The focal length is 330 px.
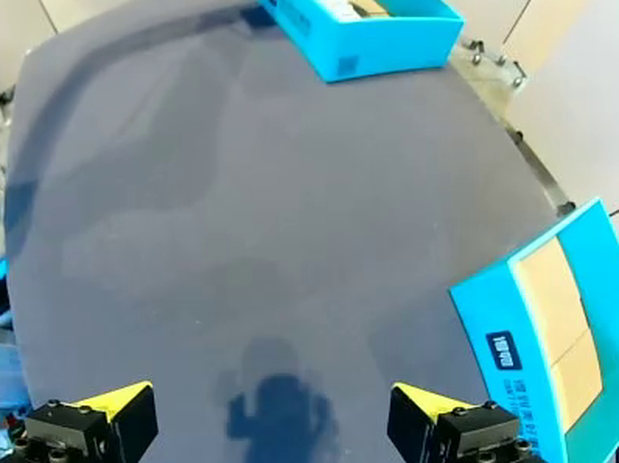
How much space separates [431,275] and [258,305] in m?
0.248

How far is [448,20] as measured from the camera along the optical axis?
1.616 feet

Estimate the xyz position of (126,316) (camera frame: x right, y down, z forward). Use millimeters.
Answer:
(-243, 109, 378)

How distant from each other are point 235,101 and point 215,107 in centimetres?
3.6

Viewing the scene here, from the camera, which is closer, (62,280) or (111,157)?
(62,280)

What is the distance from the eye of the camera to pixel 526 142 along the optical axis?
5.048 feet

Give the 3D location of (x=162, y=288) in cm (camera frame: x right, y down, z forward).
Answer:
(-19.4, 7.3, 39.9)

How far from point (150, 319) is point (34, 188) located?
1.138 feet

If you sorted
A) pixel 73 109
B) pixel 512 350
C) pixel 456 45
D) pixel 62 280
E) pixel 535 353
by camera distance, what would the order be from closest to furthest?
pixel 535 353
pixel 512 350
pixel 62 280
pixel 73 109
pixel 456 45

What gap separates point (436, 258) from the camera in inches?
18.10

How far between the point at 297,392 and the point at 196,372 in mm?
130

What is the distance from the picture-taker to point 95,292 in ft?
1.257

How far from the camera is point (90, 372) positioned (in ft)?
1.122

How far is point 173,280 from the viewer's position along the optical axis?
40.5 cm

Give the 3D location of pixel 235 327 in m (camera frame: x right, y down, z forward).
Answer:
(-0.092, 0.120, 0.393)

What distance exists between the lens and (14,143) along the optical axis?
18.22 inches

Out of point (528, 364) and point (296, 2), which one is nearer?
point (528, 364)

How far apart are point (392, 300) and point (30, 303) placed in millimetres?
547

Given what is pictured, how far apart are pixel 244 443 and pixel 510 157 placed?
2.229 ft

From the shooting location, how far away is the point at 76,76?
537mm

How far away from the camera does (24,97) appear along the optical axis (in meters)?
0.514

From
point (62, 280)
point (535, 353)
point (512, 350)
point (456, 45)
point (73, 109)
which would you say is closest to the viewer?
point (535, 353)
